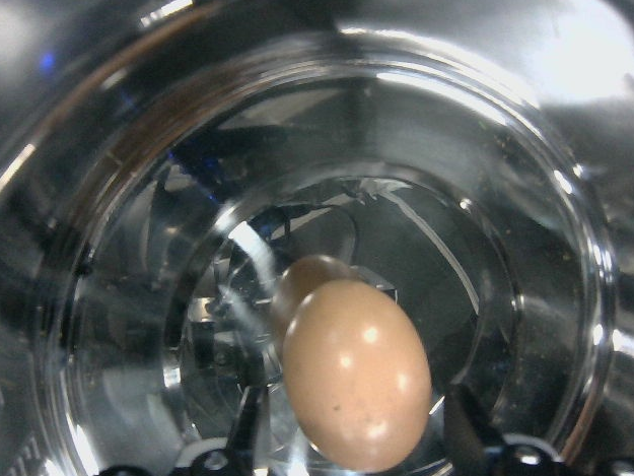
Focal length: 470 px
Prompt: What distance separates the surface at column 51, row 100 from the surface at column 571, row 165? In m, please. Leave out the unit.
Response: 0.218

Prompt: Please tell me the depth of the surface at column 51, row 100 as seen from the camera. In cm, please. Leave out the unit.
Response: 14.5

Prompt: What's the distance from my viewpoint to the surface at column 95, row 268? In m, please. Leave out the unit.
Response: 0.208

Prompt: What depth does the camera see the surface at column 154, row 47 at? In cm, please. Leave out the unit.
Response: 17.0

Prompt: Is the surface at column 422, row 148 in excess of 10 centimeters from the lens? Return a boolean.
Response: true

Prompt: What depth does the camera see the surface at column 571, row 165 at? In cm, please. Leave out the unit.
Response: 22.3

